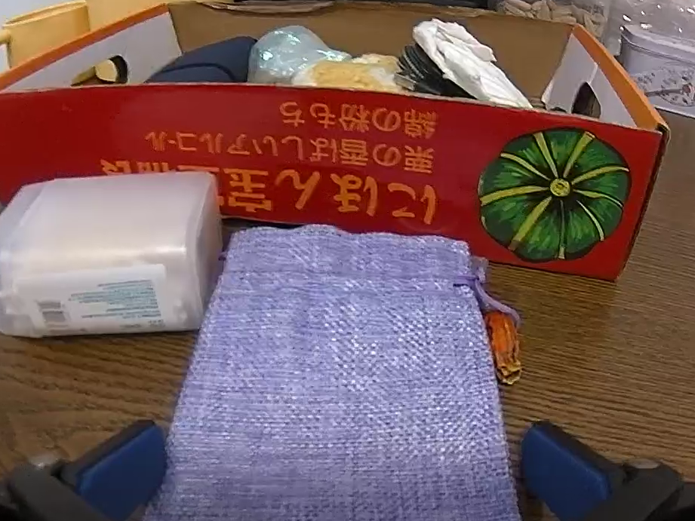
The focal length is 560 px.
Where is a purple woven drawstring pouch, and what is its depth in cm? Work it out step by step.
Location: (337, 445)
Opposite edges: (176, 410), (500, 410)
Apparent span = 500 - 176 = 324 px
Real span ≈ 9.6 cm
Distance from the camera = focal length × real span / apparent span = 560 × 9.6 / 324 = 16.6 cm
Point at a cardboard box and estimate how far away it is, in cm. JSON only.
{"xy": [534, 186], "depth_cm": 20.3}
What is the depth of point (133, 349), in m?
0.19
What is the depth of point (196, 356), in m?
0.18
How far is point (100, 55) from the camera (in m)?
0.33
